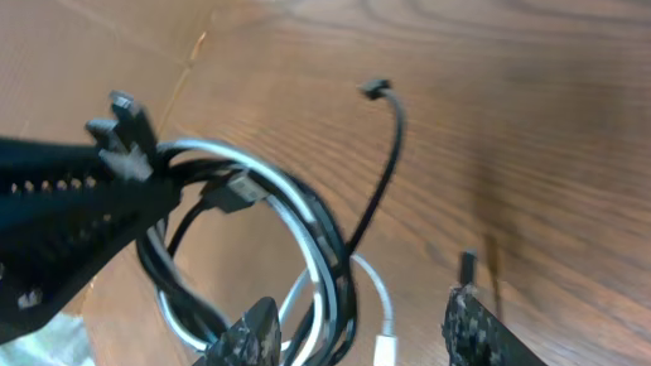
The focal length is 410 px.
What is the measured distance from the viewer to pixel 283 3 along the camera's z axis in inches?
26.75

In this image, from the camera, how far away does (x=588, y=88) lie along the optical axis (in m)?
0.272

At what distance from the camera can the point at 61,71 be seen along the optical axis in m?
0.797

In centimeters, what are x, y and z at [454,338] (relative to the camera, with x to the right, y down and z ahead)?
(2.7, 3.3, 8.4)

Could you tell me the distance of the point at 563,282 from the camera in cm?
24.6

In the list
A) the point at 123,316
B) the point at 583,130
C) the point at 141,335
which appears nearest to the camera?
the point at 583,130

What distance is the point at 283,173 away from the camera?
148 millimetres

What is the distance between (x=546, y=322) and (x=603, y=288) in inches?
1.56

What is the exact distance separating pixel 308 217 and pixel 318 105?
37.6cm

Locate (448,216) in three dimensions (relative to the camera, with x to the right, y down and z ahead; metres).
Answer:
(0.099, 0.027, 0.323)

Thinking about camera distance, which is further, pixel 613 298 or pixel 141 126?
pixel 613 298

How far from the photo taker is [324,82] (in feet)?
1.683

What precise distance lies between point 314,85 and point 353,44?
73 mm

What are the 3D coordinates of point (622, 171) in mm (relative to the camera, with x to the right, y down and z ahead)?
(185, -7, 241)

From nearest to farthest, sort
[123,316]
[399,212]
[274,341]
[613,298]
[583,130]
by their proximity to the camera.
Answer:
1. [274,341]
2. [613,298]
3. [583,130]
4. [399,212]
5. [123,316]

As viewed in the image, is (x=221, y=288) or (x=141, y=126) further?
(x=221, y=288)

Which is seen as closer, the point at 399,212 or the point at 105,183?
the point at 105,183

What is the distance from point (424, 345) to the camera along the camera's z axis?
30.3 centimetres

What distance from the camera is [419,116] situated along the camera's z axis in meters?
0.380

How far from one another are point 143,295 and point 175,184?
2.046 feet

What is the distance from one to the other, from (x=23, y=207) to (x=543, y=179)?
0.286 m

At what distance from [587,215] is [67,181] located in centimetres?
27.8

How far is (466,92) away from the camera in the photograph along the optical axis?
1.146 feet
